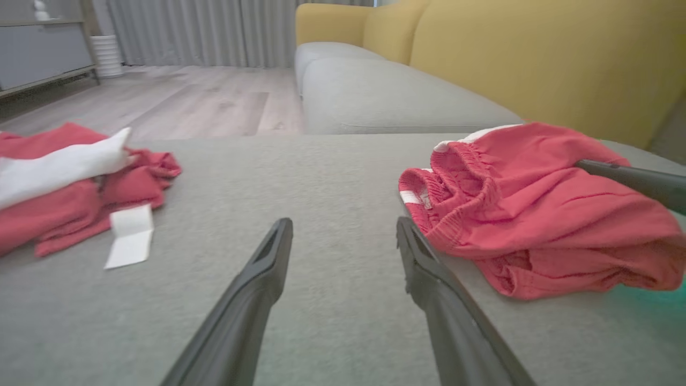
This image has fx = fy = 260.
### I need to know which is nearer the camera, the spot at <598, 75> or the spot at <430, 175>.
The spot at <430, 175>

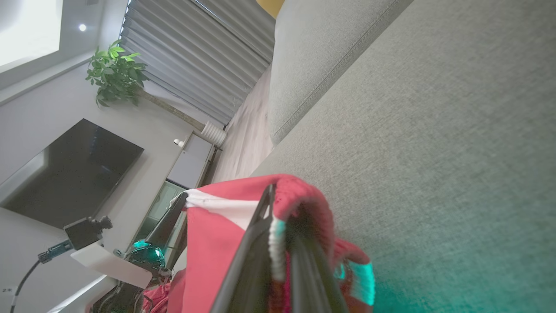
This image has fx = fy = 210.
### I need to know which is nearer the camera, the spot at <147, 172> or the spot at <387, 138>.
The spot at <387, 138>

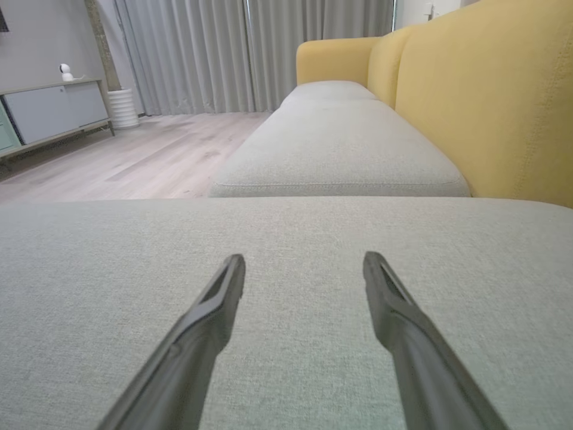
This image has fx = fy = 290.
### I need to know which is nearer the camera, the spot at <260, 242> or the spot at <52, 51>.
The spot at <260, 242>

